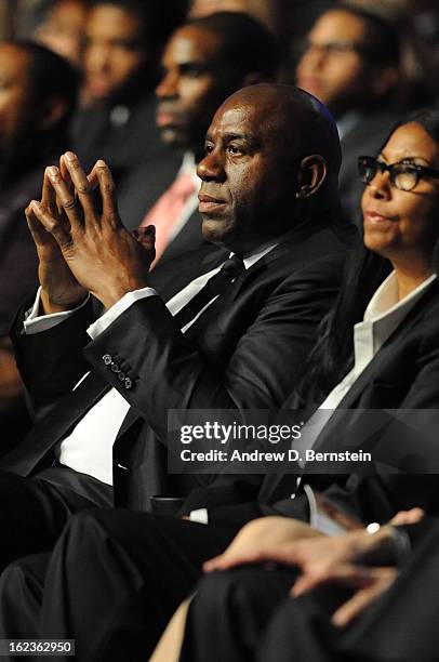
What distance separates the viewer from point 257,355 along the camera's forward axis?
545 centimetres

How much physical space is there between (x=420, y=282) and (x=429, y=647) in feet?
6.25

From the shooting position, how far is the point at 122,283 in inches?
220

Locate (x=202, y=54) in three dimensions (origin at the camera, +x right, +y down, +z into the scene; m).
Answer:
(-0.05, -0.82, 8.77)

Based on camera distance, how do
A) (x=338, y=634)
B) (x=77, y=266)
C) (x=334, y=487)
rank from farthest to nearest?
(x=77, y=266) > (x=334, y=487) > (x=338, y=634)

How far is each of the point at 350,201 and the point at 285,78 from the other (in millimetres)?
1259

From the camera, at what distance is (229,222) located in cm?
582

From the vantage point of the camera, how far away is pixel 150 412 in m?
5.36

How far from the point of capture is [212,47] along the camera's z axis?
8.79 meters

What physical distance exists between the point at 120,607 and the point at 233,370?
1.19 meters

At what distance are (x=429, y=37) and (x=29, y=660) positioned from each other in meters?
6.70

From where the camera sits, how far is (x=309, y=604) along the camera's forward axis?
337 cm

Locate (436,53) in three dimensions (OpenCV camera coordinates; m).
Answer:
(0.79, -1.01, 10.82)

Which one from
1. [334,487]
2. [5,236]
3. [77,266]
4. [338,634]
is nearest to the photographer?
[338,634]

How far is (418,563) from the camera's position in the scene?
333cm

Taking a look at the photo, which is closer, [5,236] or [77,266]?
[77,266]

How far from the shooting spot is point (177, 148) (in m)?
8.80

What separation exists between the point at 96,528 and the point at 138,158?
6523mm

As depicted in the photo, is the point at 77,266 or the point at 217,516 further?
the point at 77,266

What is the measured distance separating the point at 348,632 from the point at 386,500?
125cm

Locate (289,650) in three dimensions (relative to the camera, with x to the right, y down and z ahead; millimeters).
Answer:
(77, 352, 3268)

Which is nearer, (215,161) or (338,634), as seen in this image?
(338,634)

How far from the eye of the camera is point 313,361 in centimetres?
523
